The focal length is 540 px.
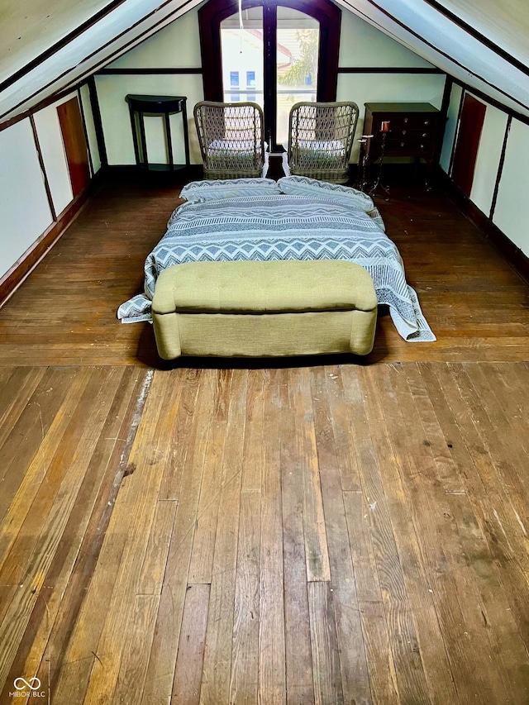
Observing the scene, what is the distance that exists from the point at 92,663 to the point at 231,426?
111cm

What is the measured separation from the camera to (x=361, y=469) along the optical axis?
2.25 m

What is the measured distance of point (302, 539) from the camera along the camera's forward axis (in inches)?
77.8

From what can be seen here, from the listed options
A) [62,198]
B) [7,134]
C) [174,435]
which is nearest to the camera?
[174,435]

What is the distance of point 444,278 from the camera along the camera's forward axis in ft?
12.1

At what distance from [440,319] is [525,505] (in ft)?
4.58

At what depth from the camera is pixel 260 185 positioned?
12.5ft

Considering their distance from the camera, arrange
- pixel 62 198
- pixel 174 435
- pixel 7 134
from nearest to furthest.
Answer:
pixel 174 435 → pixel 7 134 → pixel 62 198

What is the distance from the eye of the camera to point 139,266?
153 inches

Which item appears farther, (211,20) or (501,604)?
(211,20)

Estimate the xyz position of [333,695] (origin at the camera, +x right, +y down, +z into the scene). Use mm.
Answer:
(199, 991, 1551)

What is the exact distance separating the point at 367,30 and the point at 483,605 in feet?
16.9

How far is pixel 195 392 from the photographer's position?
2688 millimetres

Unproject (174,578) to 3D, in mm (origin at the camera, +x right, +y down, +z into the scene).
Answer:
(-308, 779, 1846)

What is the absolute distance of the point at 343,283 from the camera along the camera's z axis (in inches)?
105

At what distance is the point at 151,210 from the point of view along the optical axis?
4852 mm

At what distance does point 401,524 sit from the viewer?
2.02 meters

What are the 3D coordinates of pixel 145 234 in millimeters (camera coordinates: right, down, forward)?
(-969, -966, 4387)

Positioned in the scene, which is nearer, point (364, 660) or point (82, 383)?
point (364, 660)

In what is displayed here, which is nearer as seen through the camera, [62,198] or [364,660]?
[364,660]

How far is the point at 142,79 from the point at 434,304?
3851mm

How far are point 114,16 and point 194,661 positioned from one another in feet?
9.43

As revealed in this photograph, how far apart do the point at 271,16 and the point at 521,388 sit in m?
4.30
